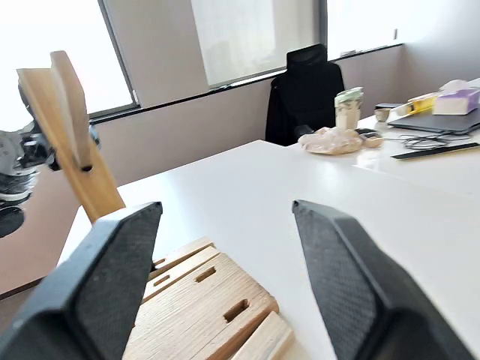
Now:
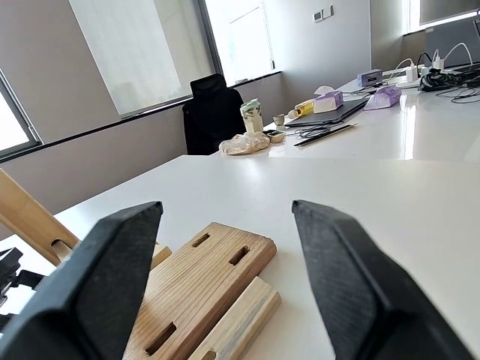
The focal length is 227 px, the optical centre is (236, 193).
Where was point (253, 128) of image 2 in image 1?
[345, 123]
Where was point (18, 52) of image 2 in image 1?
[132, 16]
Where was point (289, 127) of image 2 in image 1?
[393, 127]
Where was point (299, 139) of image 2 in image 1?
[401, 149]
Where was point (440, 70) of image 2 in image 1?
out of view
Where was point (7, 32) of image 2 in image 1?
out of view
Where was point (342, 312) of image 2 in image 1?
on the gripper
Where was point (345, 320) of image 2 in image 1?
on the gripper
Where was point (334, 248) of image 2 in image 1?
on the gripper
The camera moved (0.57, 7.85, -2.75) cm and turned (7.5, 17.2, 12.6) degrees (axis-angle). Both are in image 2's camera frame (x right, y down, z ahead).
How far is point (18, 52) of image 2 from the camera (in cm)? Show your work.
Match in image 1: (132, 16)
Lens distortion: too large to triangulate
Depth by eye ~ 101.1 cm
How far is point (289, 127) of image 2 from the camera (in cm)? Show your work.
Match in image 1: (393, 127)
Lens distortion: small
Without the rotation = (393, 127) rotated by (-7.5, -17.2, -12.6) degrees = (293, 144)
Parallax in y = 144 - 127 = 17 px
Pixels from centre = 144 - 193 = -49 px
Depth = (focal length * move down - pixels from centre * move ahead) / parallax = (227 * 7.85 - (-49) * (-2.75)) / 17 = (1781.95 - 134.75) / 17 = 1647.2 / 17 = 96.9 cm
